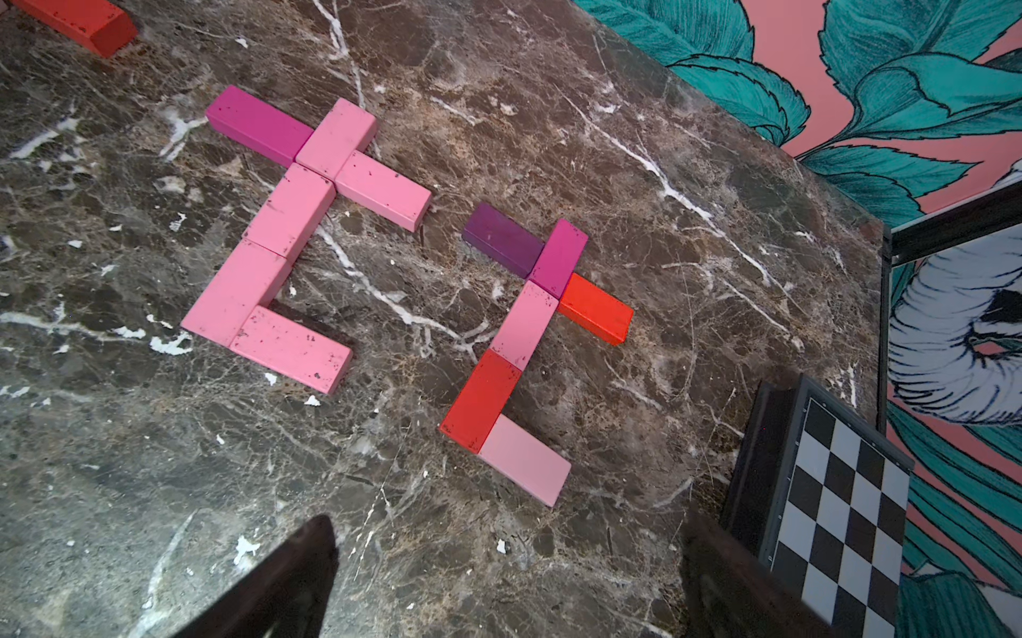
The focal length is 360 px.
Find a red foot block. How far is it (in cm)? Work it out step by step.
Pixel: (470, 419)
Edges: (457, 442), (506, 361)
Size in pixels = √((506 − 457)² + (442 − 361)²) = 95 px
Physical size ≈ 6.0 cm
Distance from the camera = focal length × physical size ÷ size in pixels = 360 × 6.0 ÷ 95 = 22.7 cm
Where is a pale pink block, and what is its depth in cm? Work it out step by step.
Pixel: (519, 457)
Edges: (489, 434), (562, 487)
Size in pixels = √((562 − 489)² + (487 − 434)²) = 90 px
Physical size ≈ 6.0 cm
Distance from the camera = focal length × physical size ÷ size in pixels = 360 × 6.0 ÷ 90 = 24.0 cm
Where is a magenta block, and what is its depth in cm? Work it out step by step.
Pixel: (239, 114)
Edges: (246, 146), (268, 104)
Size in pixels = √((268 − 246)² + (146 − 104)²) = 47 px
Physical size ≈ 3.2 cm
Distance from the camera = focal length × physical size ÷ size in pixels = 360 × 3.2 ÷ 47 = 24.5 cm
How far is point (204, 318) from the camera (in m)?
0.209
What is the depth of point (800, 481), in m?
0.271
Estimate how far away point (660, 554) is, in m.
0.266
